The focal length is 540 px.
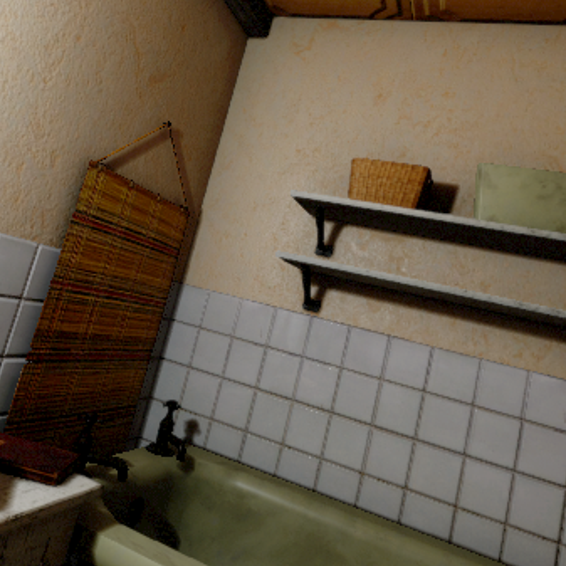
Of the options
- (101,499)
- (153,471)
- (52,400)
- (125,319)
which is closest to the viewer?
(101,499)

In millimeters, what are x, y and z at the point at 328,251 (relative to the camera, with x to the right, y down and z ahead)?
(198, -158, 2414)

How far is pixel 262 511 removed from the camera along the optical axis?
2237mm

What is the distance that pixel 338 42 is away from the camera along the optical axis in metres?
2.55

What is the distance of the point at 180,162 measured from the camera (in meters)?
2.38

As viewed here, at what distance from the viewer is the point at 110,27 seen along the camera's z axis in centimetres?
176

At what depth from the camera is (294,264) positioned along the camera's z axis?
2.28 meters

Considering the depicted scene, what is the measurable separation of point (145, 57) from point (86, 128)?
0.42 meters

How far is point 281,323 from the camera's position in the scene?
8.07 ft

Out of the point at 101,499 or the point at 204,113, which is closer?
the point at 101,499

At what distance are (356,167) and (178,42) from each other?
92 cm

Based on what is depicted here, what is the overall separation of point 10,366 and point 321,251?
132 cm

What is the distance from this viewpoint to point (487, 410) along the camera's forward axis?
2170 millimetres

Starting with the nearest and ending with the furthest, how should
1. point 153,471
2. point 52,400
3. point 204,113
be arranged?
point 52,400
point 153,471
point 204,113

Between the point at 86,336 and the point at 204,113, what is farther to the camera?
the point at 204,113

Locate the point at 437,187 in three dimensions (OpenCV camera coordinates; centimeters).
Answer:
(67, -43, 232)

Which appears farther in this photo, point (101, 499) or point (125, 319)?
point (125, 319)

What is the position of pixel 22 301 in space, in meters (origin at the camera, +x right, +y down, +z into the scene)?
(-0.84, 0.05, 1.72)

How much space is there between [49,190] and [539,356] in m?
1.88

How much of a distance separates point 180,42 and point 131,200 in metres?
0.72

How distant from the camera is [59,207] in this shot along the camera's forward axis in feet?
5.78

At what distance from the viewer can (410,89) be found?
94.8 inches

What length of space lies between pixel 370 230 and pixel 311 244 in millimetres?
273
